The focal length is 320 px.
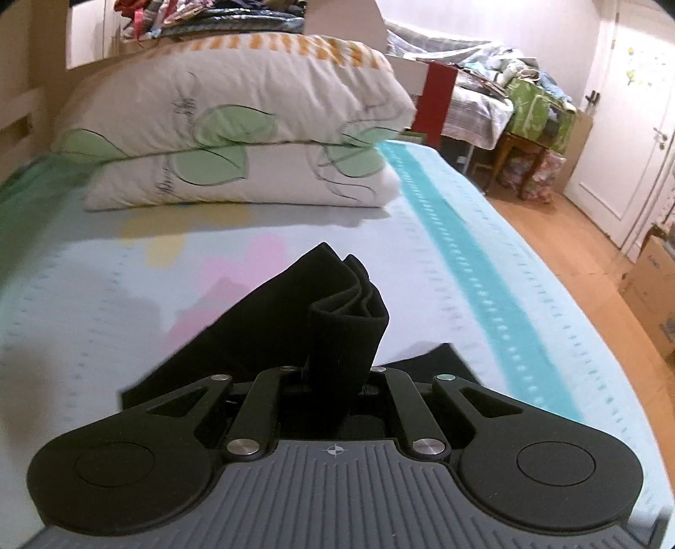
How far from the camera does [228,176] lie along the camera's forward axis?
0.480 m

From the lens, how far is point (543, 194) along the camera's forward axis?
5.652ft

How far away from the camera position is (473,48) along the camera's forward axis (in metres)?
1.365

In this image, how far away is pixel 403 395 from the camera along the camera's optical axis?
81 millimetres

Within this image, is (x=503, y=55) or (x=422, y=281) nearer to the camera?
(x=422, y=281)

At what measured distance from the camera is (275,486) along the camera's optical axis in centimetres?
4.8

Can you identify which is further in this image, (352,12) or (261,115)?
(352,12)

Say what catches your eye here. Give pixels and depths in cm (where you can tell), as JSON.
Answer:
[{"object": "bed", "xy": [484, 262], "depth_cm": 52.1}, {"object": "stacked pillows", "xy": [237, 140], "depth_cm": 45.7}, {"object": "black pants", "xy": [269, 330]}]

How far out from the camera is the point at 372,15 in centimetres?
66.5

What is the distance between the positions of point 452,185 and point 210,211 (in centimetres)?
60.0

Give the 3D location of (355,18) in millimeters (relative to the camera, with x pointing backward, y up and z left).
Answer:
(-667, 753, -56)

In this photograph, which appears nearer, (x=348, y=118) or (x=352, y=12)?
(x=348, y=118)

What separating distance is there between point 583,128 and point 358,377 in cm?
269.3

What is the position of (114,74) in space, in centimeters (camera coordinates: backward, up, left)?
(-34.2, 35.2, 38.5)

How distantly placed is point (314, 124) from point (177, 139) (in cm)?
22.9

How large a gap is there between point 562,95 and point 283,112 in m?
1.754

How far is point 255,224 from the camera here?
19.57 inches

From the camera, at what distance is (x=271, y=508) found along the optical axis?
1.68 inches
